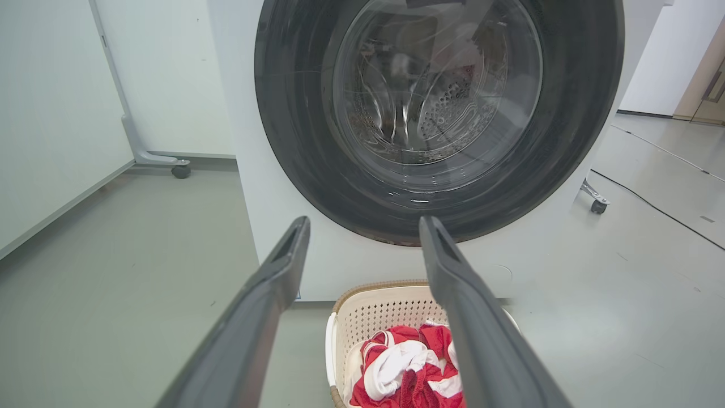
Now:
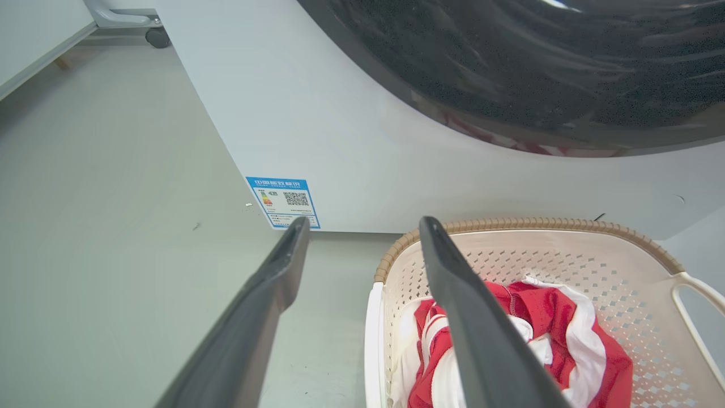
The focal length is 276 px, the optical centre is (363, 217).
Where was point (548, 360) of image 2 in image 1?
[436, 364]
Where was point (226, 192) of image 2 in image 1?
[236, 280]
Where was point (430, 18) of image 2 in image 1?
[351, 202]
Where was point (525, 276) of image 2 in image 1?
[426, 320]
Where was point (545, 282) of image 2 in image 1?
[438, 323]
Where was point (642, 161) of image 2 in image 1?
[464, 250]
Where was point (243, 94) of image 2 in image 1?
[274, 224]
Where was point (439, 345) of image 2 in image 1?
[372, 356]
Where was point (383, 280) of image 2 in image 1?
[339, 312]
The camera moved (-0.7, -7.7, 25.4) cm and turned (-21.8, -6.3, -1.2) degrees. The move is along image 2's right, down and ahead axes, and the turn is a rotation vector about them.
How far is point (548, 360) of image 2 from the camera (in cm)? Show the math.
In image 1: (436, 364)
Lens distortion: small
With the camera's turn undone = (436, 364) rotated by (21.8, 6.3, 1.2) degrees = (457, 251)
Parallax in y = 251 - 360 = -109 px
Pixels from centre = 251 - 217 = 34 px
Depth = (focal length * move down - pixels from centre * move ahead) / parallax = (276 * (-7.7) - 34 * 25.4) / (-109) = (-2125.2 - 863.6) / (-109) = -2988.8 / (-109) = 27.4 cm
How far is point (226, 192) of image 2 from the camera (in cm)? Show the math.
In image 1: (236, 280)
Lens distortion: small
With the camera's turn undone = (236, 280) rotated by (21.8, 6.3, 1.2) degrees = (272, 171)
Parallax in x = 272 - 226 = 46 px
Pixels from centre = 272 - 363 = -91 px
Depth = (focal length * move right - pixels from centre * move ahead) / parallax = (276 * (-0.7) - (-91) * 25.4) / 46 = (-193.2 - (-2311.4)) / 46 = 2118.2 / 46 = 46.0 cm
